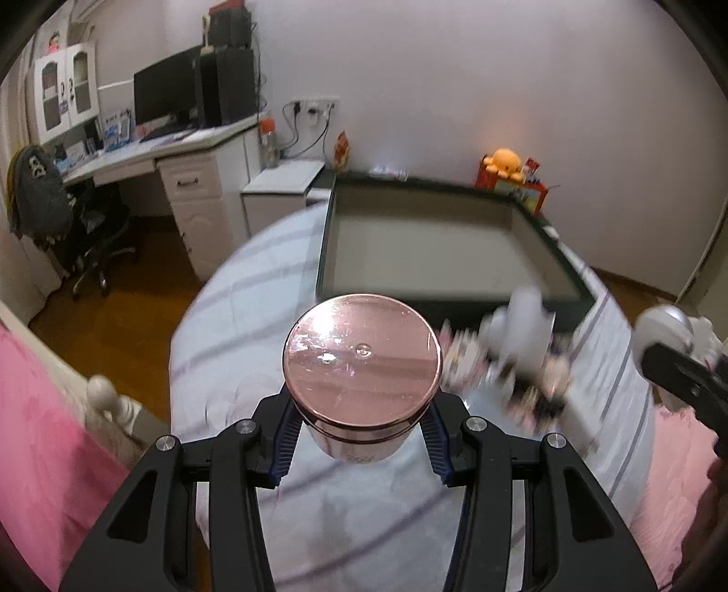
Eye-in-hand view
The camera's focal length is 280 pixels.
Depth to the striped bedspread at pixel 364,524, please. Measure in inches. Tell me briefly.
Around 5.3 inches.
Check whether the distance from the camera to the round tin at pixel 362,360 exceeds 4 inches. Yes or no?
no
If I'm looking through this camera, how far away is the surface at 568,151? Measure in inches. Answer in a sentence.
The surface at 568,151 sits about 41.2 inches away.
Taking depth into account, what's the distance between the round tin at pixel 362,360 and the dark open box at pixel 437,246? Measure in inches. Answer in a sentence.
It comes to 11.6 inches.
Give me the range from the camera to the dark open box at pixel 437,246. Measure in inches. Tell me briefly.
13.5 inches.
